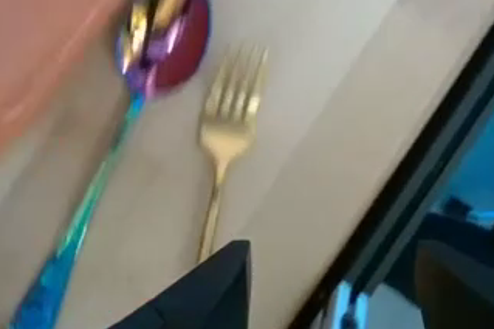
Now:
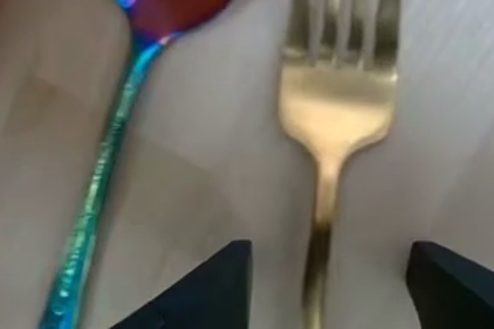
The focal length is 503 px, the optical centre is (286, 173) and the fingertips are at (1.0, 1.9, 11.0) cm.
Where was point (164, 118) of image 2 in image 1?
[143, 136]
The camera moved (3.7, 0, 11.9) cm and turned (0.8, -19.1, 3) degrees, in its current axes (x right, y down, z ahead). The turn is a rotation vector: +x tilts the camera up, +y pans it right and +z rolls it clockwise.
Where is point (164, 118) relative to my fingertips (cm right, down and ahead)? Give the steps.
Same point in image 1: (143, 136)
Lens distortion: small
With the camera's turn undone = (143, 136) rotated by (-0.8, 19.1, -3) degrees = (313, 147)
Shift in x = 313 - 164 = 149 px
Pixels from centre = 313 - 286 = 27 px
Depth = (focal length * move right - pixels from centre * move ahead) / shift = (503 * 3.7 - 27 * 11.9) / 149 = (1861.1 - 321.3) / 149 = 1539.8 / 149 = 10.3 cm
Right of the camera = (x - centre x) * depth / focal length = (164 - 286) * 10.3 / 503 = -2.5 cm
Down from the camera = (y - centre y) * depth / focal length = (118 - 173) * 10.3 / 503 = -1.1 cm
From the fingertips = (right, down, depth) - fingertips = (-2.5, -1.1, 10.3) - (1.0, 1.9, 11.0) = (-3.5, -3.0, -0.7) cm
Between the fingers? no
